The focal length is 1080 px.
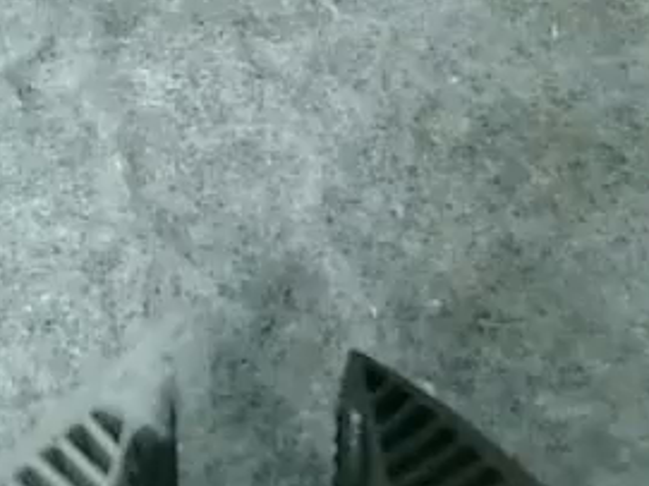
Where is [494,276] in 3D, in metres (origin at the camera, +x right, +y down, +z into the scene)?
(0.026, 0.005, 0.166)

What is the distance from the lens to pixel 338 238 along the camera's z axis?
0.167 meters

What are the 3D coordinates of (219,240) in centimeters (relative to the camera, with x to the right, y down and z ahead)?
(-1.6, 0.0, 16.6)

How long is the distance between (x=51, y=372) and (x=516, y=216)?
0.245 ft

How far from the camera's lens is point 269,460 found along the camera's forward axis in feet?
0.515

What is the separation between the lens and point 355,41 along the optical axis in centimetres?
17.6

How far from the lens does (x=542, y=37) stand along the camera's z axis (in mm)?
178

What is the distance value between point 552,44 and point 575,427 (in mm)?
61

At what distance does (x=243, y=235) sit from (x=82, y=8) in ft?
0.156

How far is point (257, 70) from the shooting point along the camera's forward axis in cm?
17.4

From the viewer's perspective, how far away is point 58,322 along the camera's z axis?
161 mm

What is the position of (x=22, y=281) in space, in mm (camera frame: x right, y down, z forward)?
(-46, 6, 163)

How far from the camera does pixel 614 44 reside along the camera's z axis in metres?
0.178

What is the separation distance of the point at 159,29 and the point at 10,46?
0.024m

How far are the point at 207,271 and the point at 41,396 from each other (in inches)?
1.21

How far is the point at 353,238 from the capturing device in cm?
16.7

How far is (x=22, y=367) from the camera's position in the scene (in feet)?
0.523
